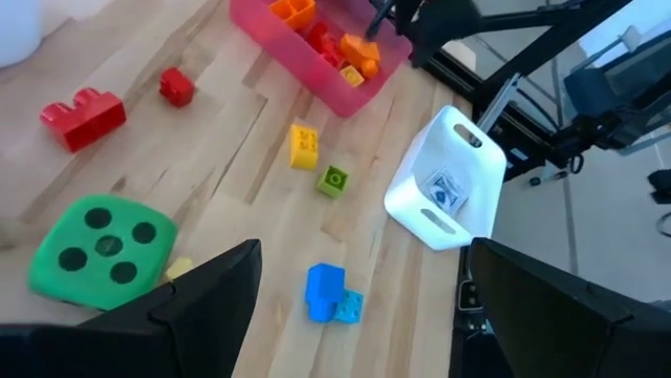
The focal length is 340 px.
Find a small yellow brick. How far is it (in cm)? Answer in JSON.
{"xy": [180, 263], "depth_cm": 31.2}
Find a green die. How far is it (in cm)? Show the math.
Pixel: (106, 247)
Endpoints: (83, 305), (123, 199)
Span in the image = sqrt((123 - 83)**2 + (305 - 199)**2) = 113 px
Physical span ~ 8.0 cm
Depth = focal length * physical span / span in the image = 340 * 8.0 / 113 = 24.1 cm
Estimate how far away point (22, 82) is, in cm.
33.5
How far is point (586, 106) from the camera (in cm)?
205.8
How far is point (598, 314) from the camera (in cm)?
6.1
